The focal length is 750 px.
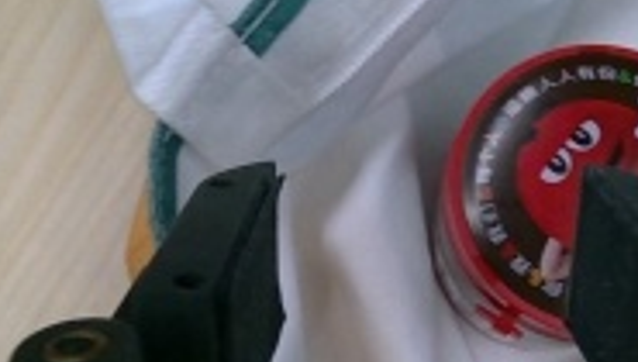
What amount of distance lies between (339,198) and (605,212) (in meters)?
0.117

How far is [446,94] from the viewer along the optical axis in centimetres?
24.1

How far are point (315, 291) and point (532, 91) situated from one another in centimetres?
8.6

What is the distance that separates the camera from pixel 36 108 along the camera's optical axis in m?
0.257

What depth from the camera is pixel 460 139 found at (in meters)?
0.162

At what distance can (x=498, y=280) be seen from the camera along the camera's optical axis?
0.153 metres

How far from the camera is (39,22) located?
265 mm

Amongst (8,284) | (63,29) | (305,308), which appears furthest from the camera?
(63,29)

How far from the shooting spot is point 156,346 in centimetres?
7.8

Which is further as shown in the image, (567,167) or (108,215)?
(108,215)

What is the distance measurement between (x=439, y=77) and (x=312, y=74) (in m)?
0.080

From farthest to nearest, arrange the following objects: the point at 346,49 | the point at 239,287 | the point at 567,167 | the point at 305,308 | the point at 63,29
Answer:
the point at 63,29, the point at 305,308, the point at 346,49, the point at 567,167, the point at 239,287

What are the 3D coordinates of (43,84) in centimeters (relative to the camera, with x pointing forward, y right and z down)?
(25.9, -9.1, -3.2)

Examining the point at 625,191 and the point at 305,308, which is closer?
the point at 625,191

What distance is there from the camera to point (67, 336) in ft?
0.249

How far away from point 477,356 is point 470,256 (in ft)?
0.245

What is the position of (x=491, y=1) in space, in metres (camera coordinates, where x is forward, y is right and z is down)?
(0.204, 0.047, -0.049)

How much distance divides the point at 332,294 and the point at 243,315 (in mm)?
124

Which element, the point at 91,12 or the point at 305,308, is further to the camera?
the point at 91,12

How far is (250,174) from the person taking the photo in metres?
0.107

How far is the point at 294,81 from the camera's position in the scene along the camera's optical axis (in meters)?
0.171

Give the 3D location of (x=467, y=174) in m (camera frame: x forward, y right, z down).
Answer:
(0.160, 0.032, -0.001)

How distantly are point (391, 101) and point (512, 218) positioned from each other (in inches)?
2.79
